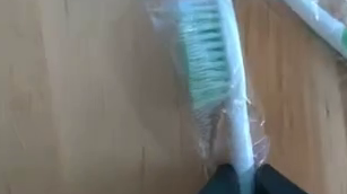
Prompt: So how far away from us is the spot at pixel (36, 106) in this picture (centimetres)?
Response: 9.6

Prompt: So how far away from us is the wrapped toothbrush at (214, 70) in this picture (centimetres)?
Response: 9.7

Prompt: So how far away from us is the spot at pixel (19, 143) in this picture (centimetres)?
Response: 9.6

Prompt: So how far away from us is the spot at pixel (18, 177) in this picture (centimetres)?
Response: 9.6

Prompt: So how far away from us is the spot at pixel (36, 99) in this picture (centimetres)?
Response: 9.6

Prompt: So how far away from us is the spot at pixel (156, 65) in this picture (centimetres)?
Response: 9.9

